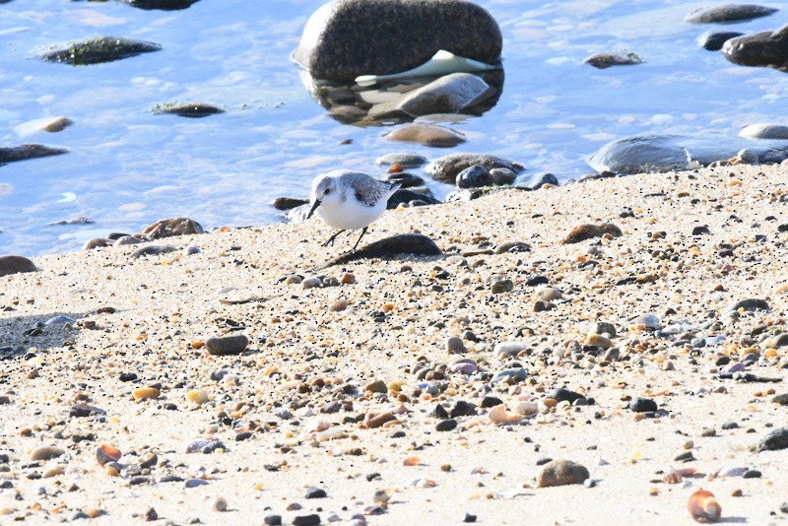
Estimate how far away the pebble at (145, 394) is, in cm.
1062.5
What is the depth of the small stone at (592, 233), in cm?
1450.8
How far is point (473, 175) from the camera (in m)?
21.969
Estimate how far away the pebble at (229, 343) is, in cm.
1164.1
